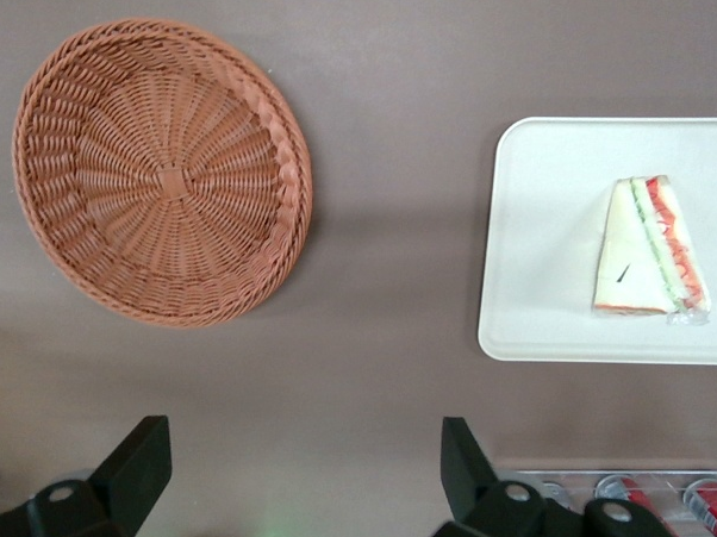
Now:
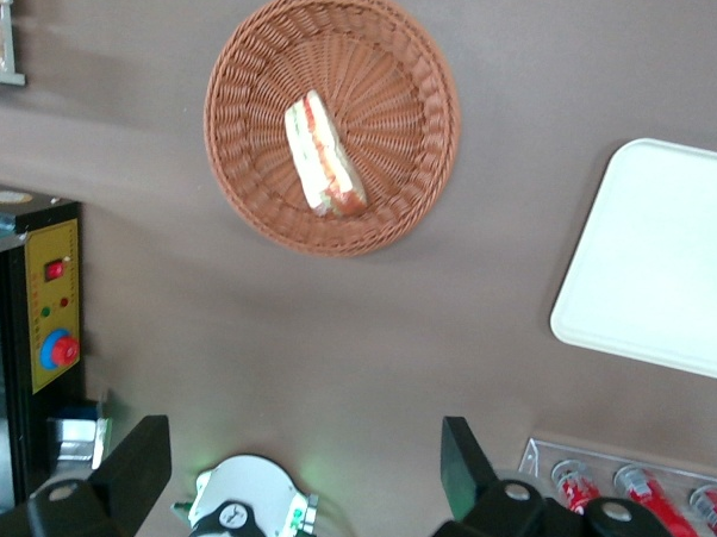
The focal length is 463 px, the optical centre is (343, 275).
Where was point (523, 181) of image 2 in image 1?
[407, 192]
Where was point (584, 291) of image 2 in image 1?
[507, 299]
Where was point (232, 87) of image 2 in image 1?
[46, 158]
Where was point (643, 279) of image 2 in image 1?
[569, 272]
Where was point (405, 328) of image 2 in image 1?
[323, 379]
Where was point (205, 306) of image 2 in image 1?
[99, 400]
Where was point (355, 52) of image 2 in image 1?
[176, 90]
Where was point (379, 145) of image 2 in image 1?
[233, 187]
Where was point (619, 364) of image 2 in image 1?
[569, 370]
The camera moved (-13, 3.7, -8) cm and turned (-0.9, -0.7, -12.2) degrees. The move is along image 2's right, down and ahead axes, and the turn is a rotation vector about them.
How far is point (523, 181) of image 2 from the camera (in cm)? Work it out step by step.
In image 1: (407, 192)
Lens distortion: small
Without the rotation = (407, 192) rotated by (0.9, 0.7, 12.2) degrees = (430, 200)
Parallax in x = 430 − 523 = -93 px
Pixels from centre = 430 − 343 = 87 px
Depth = (focal length × move right − pixels from centre × move ahead) / parallax = (463 × (-13) − 87 × (-8)) / (-93) = (-6019 − (-696)) / (-93) = -5323 / (-93) = 57.2 cm
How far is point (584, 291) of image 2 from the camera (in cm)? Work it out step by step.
In image 1: (507, 299)
Lens distortion: small
Without the rotation = (507, 299) rotated by (0.9, 0.7, 12.2) degrees = (505, 327)
Parallax in x = 505 − 584 = -79 px
Pixels from centre = 505 − 343 = 162 px
Depth = (focal length × move right − pixels from centre × move ahead) / parallax = (463 × (-13) − 162 × (-8)) / (-79) = (-6019 − (-1296)) / (-79) = -4723 / (-79) = 59.8 cm
